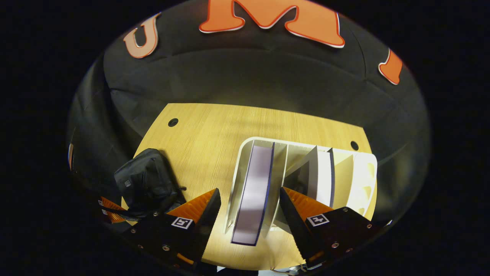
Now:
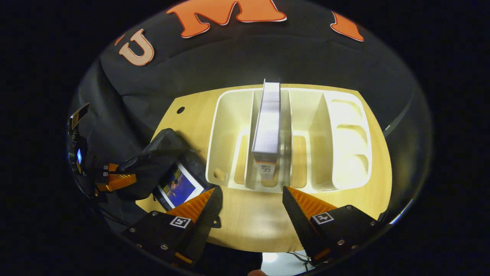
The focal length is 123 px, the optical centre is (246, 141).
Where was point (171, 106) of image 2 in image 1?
[162, 113]
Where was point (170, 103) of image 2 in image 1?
[161, 108]
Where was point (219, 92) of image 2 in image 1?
[223, 109]
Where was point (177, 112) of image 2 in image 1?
[169, 123]
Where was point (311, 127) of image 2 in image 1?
hidden
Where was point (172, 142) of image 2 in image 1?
[162, 168]
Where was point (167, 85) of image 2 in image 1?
[161, 87]
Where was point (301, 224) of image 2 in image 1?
on the gripper
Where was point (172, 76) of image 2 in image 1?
[170, 79]
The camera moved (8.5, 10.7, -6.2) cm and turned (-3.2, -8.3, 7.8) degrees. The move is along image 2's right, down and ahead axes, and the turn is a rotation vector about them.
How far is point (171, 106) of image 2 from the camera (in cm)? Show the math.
Match in image 1: (162, 113)
Lens distortion: too large to triangulate
Depth ≈ 66.4 cm
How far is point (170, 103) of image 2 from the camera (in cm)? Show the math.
Match in image 1: (161, 108)
Lens distortion: too large to triangulate
Depth ≈ 70.2 cm
